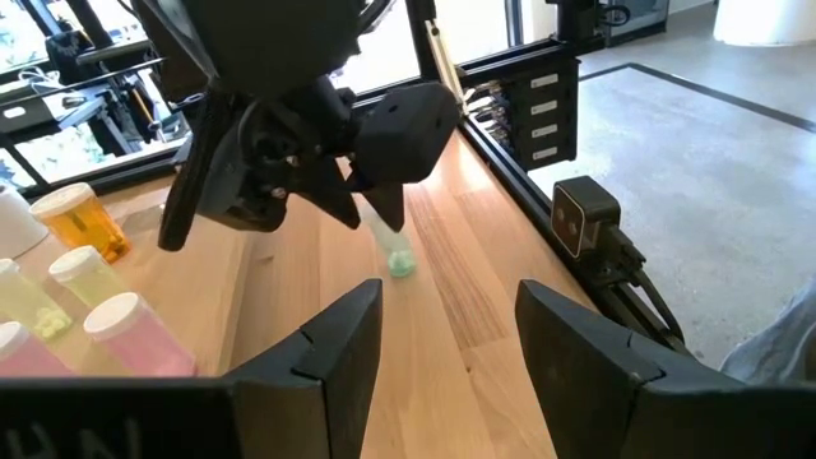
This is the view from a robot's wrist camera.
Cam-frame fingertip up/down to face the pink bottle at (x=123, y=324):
Down.
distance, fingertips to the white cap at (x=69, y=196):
0.389 metres.
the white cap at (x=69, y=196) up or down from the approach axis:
Down.
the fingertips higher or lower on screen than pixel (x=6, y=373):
Higher.
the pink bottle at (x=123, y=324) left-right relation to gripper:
Left.
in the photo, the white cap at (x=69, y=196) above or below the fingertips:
Above.
